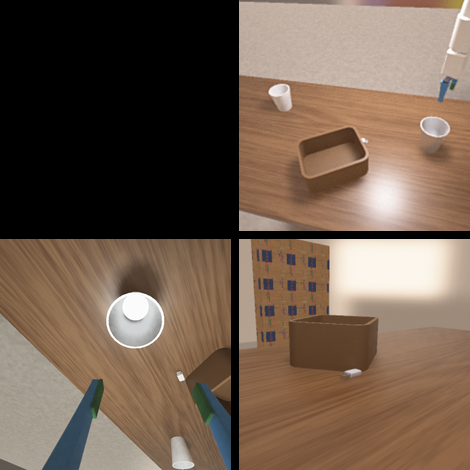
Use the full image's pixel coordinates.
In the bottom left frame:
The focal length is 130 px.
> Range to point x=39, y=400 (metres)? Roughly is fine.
about 1.92 metres
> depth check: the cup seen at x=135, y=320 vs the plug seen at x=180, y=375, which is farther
the plug
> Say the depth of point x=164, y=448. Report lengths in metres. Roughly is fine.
about 0.61 metres
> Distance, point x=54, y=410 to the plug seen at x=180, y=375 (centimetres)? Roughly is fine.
about 209 centimetres
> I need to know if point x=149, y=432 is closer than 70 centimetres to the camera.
yes
